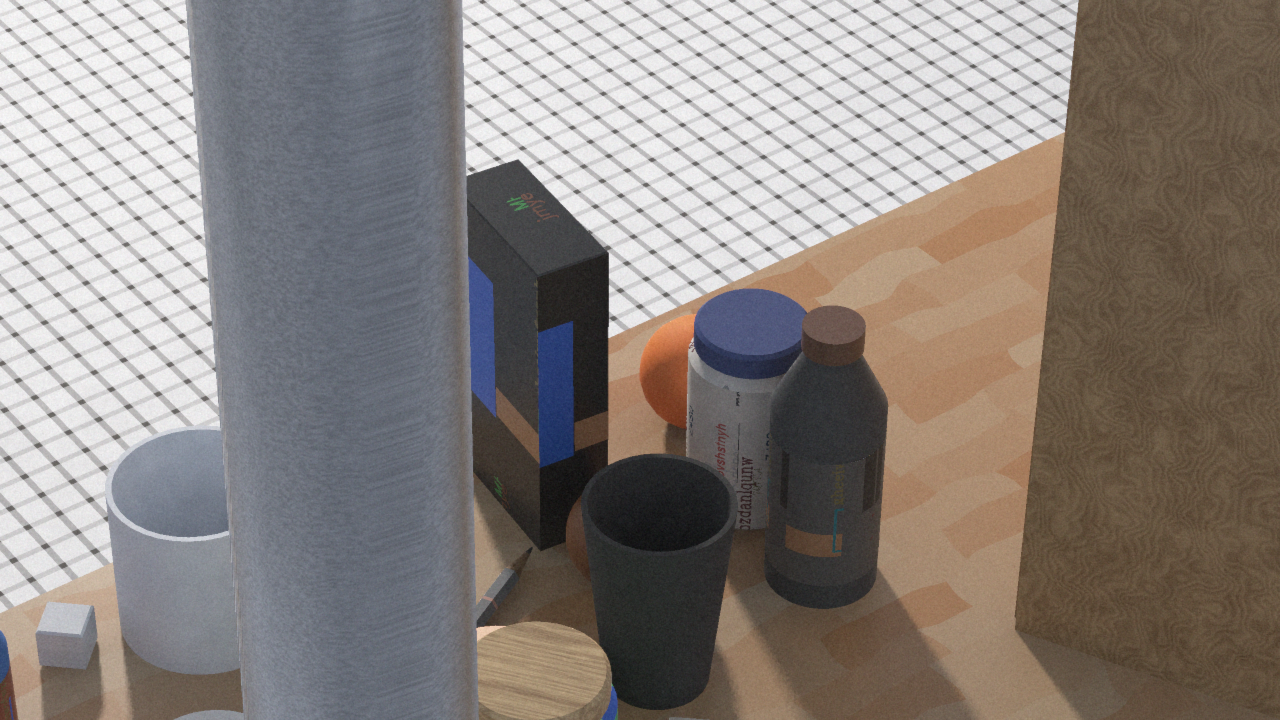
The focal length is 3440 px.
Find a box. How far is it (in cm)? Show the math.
Position in the image: (535, 349)
Edges: (536, 178), (545, 549)
Span in the image = sqrt((545 - 536)^2 + (549 - 178)^2) = 371 px
Real span: about 19.0 cm
Depth = focal length * real span / span in the image = 3440 * 19.0 / 371 = 176.2 cm
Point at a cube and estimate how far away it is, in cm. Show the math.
Position in the image: (66, 635)
Edges: (63, 666), (69, 604)
Span in the image = sqrt((69 - 63)^2 + (666 - 604)^2) = 62 px
Real span: about 3.0 cm
Depth = focal length * real span / span in the image = 3440 * 3.0 / 62 = 166.5 cm
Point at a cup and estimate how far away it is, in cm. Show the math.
Position in the image: (654, 589)
Edges: (652, 454), (686, 703)
Span in the image = sqrt((686 - 652)^2 + (703 - 454)^2) = 251 px
Real span: about 12.1 cm
Depth = focal length * real span / span in the image = 3440 * 12.1 / 251 = 165.8 cm
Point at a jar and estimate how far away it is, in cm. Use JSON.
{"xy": [739, 388], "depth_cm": 167.5}
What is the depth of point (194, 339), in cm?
333.8
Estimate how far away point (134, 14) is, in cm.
379.4
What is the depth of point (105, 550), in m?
3.095
